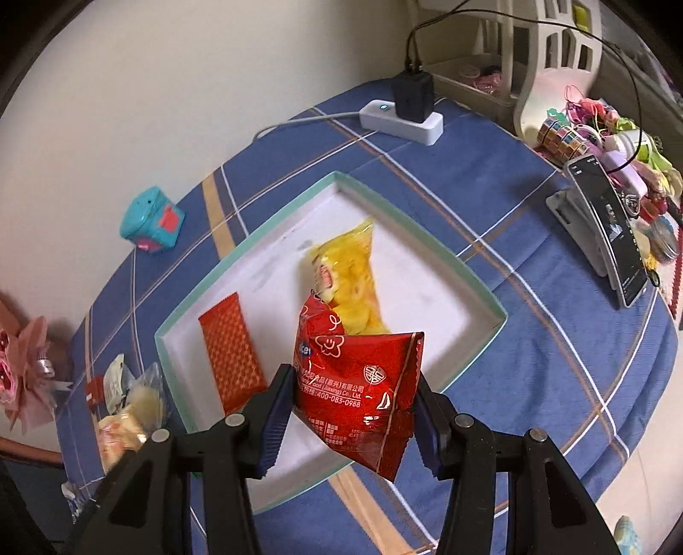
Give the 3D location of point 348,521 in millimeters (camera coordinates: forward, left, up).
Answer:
(170, -3, -194)

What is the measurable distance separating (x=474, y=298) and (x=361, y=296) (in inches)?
3.84

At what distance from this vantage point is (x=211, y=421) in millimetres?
230

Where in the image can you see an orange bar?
(231, 354)

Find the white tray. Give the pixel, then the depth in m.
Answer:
(491, 303), 0.187 m

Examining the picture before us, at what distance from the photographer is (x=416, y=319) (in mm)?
220

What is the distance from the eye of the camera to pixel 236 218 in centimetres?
31.9

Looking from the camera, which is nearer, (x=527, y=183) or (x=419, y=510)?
(x=419, y=510)

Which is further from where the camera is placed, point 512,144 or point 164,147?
point 164,147

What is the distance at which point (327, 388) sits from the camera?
3.87 inches

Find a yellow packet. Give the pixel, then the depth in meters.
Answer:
(350, 278), 0.199 meters

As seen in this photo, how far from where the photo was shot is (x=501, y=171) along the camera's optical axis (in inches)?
9.95

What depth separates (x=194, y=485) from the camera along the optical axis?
209 millimetres

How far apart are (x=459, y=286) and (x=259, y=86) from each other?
439 millimetres

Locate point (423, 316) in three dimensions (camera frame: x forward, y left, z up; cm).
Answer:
(21.9, -6.6, -1.4)

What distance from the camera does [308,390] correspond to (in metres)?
0.100

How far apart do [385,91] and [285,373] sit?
502mm

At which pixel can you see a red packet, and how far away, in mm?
(359, 384), 96 mm

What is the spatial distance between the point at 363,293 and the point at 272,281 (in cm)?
11.6

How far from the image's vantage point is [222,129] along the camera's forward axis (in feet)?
1.135

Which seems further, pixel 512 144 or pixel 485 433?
pixel 512 144
